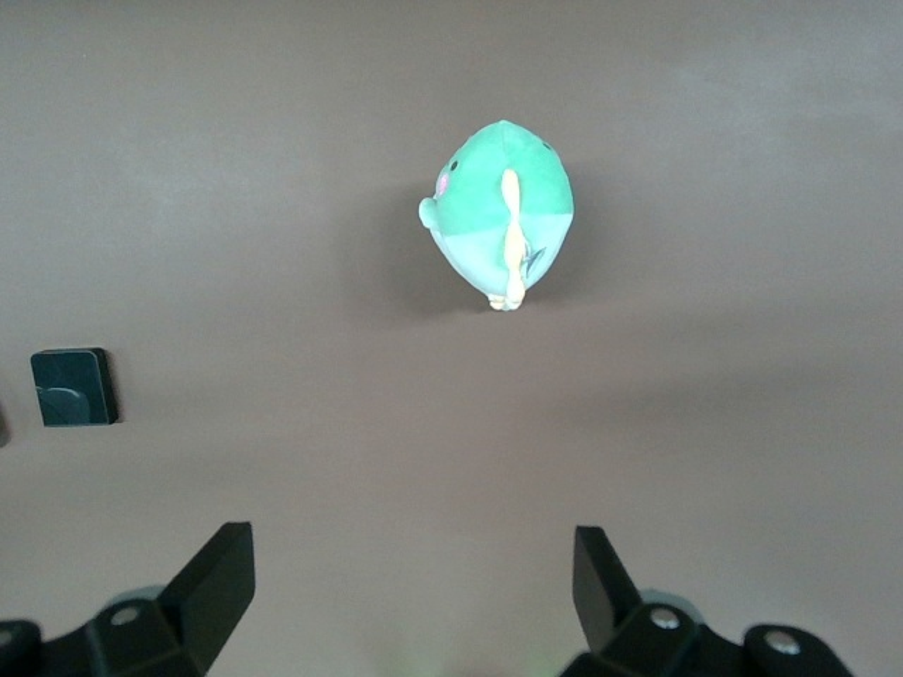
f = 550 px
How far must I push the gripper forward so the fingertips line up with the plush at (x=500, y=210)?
The plush at (x=500, y=210): 231 millimetres.
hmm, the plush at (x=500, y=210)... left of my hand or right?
Right, as far as I can tell.
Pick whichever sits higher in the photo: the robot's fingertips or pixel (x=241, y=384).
Pixel (x=241, y=384) is higher in the photo.
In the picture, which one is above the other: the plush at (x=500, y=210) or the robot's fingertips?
In the picture, the plush at (x=500, y=210) is above the robot's fingertips.
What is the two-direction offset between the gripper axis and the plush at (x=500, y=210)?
It's 44 millimetres to the right and 124 millimetres up.
